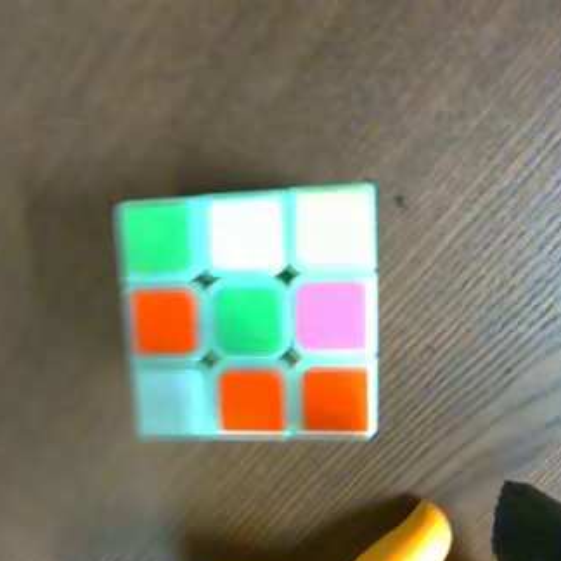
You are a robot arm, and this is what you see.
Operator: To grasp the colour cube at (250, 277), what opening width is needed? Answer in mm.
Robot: Approx. 56 millimeters.
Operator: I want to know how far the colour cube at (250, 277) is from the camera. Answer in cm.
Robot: Approx. 12.3 centimeters.
